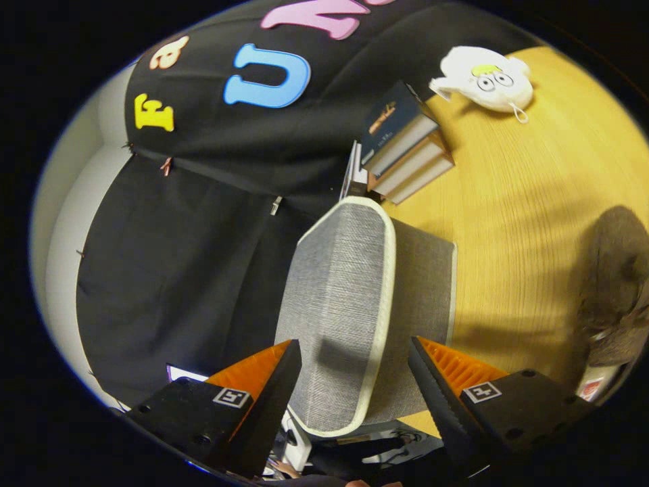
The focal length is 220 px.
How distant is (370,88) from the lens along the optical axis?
0.520m

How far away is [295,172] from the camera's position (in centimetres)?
101.2

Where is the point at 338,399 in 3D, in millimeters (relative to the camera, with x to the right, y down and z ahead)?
(5, 150, 143)

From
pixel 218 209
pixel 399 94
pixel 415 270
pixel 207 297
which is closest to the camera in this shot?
pixel 415 270

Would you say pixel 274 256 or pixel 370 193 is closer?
pixel 370 193

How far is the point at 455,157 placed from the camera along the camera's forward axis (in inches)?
12.06

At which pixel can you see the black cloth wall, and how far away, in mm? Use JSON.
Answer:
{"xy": [188, 256], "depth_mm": 965}

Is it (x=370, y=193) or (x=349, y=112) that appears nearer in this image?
(x=370, y=193)

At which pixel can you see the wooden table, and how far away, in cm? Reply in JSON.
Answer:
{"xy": [526, 197], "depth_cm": 17.1}

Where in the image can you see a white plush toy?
(488, 78)

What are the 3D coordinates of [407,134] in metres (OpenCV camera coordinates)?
(0.117, -0.190, 0.280)

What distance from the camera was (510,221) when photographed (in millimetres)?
190

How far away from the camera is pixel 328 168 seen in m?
0.943

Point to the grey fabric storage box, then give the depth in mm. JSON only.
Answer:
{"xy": [422, 283], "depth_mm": 222}

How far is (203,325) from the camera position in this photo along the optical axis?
0.875 m

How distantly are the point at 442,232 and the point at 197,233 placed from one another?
1107mm

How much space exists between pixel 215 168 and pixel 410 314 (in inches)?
48.43

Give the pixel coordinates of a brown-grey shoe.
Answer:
[620, 277]

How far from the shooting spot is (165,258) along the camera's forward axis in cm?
91.8

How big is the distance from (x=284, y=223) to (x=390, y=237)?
1024 mm

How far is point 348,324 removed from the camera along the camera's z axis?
0.549 ft

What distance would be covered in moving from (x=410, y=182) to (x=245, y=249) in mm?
908
